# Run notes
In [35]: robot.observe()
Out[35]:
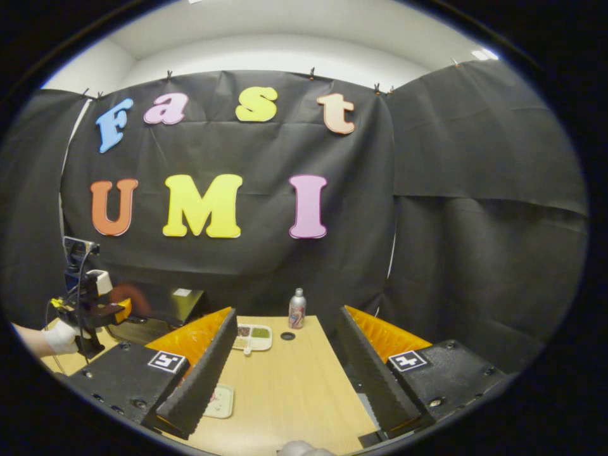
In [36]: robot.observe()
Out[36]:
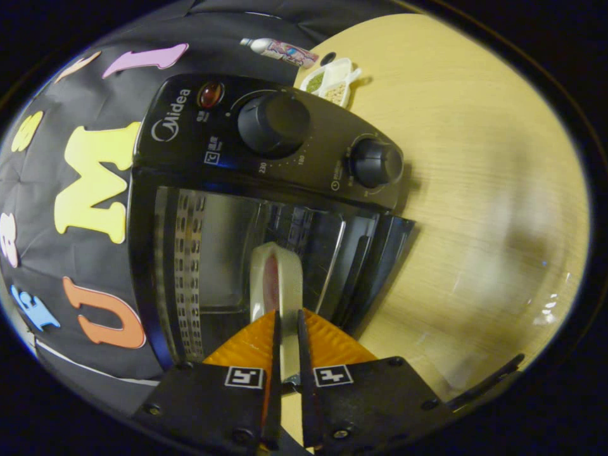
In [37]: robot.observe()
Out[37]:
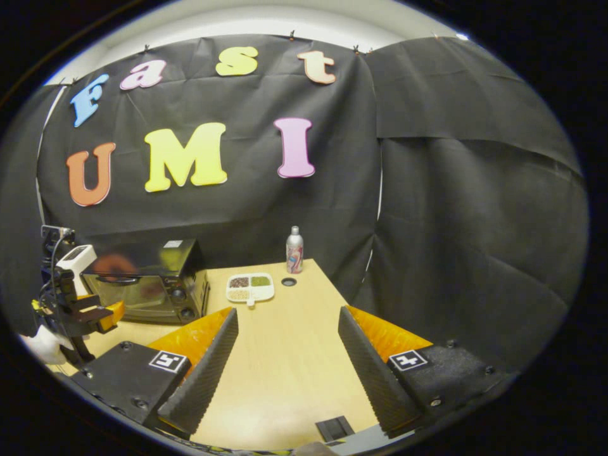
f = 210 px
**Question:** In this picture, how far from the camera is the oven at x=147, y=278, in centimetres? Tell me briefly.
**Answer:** Maybe 34.7 centimeters.

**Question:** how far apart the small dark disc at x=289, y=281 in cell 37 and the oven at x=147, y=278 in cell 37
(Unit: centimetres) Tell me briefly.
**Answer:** Somewhere around 45.6 centimeters.

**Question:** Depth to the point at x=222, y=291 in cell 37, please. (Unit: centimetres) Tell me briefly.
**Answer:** Somewhere near 60.7 centimeters.

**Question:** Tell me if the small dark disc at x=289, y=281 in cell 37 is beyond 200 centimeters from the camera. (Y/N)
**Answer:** N

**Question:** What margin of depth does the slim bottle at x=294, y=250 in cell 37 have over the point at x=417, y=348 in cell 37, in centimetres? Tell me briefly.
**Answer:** 61.1 centimeters farther.

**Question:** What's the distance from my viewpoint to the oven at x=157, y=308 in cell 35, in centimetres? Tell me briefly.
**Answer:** About 41.8 centimeters from the camera.

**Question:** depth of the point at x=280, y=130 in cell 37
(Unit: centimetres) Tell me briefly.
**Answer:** Roughly 71.1 centimeters from the viewpoint.

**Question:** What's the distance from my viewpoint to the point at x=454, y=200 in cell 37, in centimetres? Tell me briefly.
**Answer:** It's about 54.2 centimeters away.

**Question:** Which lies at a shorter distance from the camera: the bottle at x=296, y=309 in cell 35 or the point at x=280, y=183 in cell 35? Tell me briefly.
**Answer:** The bottle at x=296, y=309 in cell 35, by the look of it.

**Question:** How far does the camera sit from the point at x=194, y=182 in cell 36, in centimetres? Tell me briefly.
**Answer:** 8.2 centimeters.

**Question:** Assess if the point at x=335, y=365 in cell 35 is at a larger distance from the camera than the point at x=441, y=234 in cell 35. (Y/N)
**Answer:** N

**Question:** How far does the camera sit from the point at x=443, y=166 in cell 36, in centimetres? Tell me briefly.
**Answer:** Its depth is about 14.2 centimeters.

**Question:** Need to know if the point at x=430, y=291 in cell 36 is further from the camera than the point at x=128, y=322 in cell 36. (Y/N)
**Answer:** N

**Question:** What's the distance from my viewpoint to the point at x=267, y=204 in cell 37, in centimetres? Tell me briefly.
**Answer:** I'd say 77.5 centimeters.

